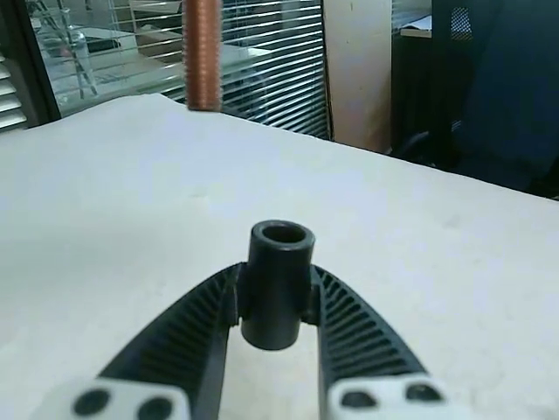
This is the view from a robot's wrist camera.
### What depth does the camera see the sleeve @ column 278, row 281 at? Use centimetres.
The depth is 12.0 centimetres.

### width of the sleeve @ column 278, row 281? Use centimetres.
About 2.3 centimetres.

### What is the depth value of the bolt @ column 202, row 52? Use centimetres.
Approximately 8.9 centimetres.

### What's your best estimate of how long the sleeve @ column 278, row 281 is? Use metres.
Best guess, 0.043 metres.

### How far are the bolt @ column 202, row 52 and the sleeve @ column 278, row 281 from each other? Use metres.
Looks like 0.067 metres.

